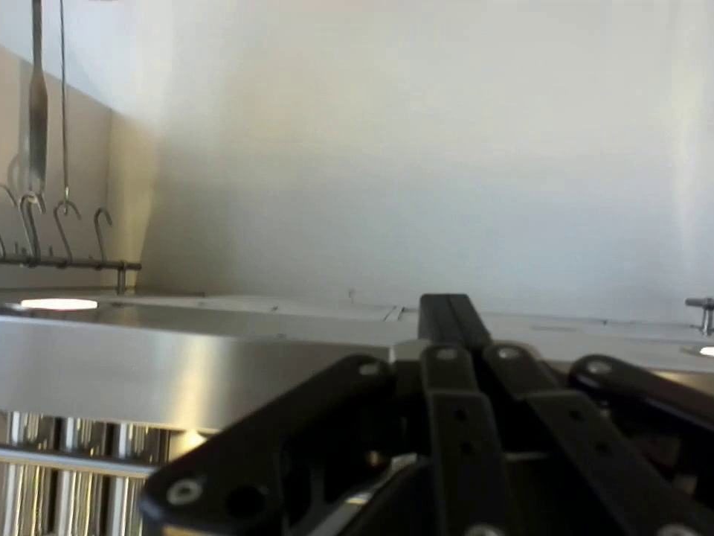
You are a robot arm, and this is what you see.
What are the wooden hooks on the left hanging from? They're metal hooks, not wooden, on a rail.
Give the depth of the spot at (535, 209) relative to the camera. [centimeters] Roughly 72.4 cm.
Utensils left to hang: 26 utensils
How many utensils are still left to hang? There are 26 utensils left to hang.
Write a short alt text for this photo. A black gripper points towards a shiny metal structure against a pale wall, with hooks hanging from a rail on the left.
Please determine whether the spot at (353, 340) is closer to the camera than the spot at (591, 33). yes
Compute the depth of the rail at (48, 461) in camera coordinates. [centimeters] The camera is 29.5 cm from the rail at (48, 461).
Is the spot at (517, 80) further back in the scene than the spot at (325, 351)? yes
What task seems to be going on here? Unclear; no task is plain to see.
